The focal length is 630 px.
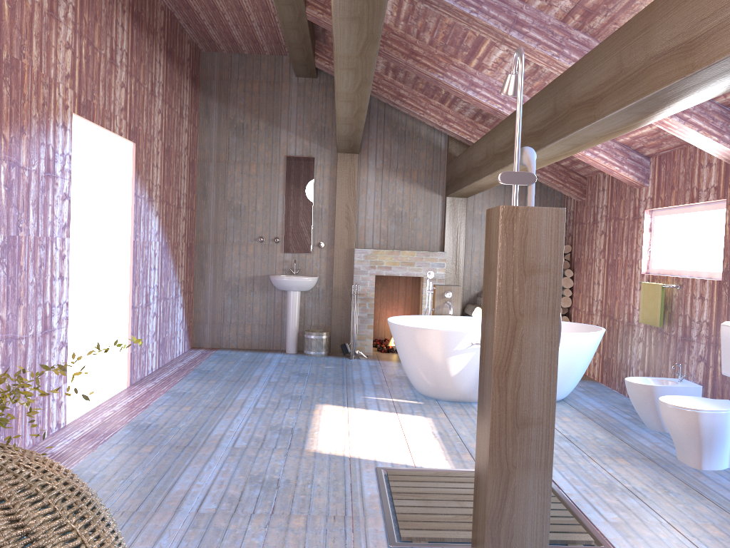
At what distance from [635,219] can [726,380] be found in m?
1.97

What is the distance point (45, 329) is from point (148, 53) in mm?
2973

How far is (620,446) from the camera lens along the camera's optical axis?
14.3 feet

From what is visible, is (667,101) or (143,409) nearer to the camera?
(667,101)

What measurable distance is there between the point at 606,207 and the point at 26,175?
539 cm

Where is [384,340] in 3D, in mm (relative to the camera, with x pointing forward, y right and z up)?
(8814, 273, -929)

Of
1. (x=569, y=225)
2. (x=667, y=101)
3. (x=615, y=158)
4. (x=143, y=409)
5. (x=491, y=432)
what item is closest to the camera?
(x=491, y=432)

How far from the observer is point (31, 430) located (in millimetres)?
3906

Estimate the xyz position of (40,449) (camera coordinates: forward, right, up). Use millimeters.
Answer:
(3850, -1973, -1070)

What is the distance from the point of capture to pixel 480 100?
5.64 metres

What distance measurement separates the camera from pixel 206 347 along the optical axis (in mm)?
7868

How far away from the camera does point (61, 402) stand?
14.1 feet

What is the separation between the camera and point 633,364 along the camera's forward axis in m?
5.87

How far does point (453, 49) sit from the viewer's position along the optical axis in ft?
17.8

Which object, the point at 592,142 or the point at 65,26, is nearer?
the point at 592,142

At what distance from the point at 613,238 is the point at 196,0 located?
4751 millimetres

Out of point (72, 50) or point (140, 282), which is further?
point (140, 282)

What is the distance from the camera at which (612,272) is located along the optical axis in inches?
253

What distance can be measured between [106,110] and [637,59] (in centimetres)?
384

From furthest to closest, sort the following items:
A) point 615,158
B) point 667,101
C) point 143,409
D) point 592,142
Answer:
point 615,158, point 143,409, point 592,142, point 667,101

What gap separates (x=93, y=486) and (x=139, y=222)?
298 centimetres

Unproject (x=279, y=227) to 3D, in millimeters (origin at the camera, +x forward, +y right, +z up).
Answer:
(7845, -1066, 571)

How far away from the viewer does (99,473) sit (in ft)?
11.4
